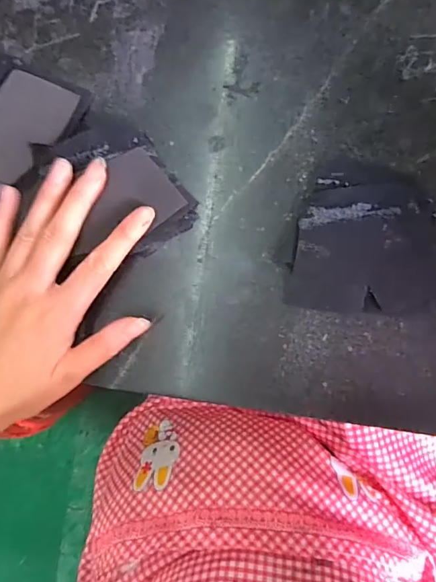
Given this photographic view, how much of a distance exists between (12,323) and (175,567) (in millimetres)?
226

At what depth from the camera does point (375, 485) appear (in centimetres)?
37.8

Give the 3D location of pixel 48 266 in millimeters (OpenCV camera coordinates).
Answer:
(-107, -15, 279)

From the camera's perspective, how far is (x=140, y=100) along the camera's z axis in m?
0.300

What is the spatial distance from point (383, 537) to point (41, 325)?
31.1 centimetres

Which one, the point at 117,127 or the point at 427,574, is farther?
the point at 427,574

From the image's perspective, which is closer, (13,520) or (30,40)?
(30,40)

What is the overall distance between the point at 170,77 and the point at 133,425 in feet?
1.056

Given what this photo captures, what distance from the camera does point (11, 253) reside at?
0.283m

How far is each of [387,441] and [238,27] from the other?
0.351 m

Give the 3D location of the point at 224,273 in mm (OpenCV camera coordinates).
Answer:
(4, -12, 298)

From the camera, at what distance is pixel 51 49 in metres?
0.307

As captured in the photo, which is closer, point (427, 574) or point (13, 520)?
point (427, 574)

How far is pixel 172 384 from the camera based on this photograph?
0.999 ft

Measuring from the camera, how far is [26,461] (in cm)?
115.3

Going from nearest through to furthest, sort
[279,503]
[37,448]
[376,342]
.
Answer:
[376,342] → [279,503] → [37,448]

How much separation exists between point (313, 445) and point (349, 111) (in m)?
0.269

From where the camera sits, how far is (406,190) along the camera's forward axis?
281mm

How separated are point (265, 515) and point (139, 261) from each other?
213mm

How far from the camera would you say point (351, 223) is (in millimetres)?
281

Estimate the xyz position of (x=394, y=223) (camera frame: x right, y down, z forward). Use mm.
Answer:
(114, -44, 278)

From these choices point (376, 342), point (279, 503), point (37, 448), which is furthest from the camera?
point (37, 448)

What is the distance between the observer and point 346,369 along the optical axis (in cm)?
29.1
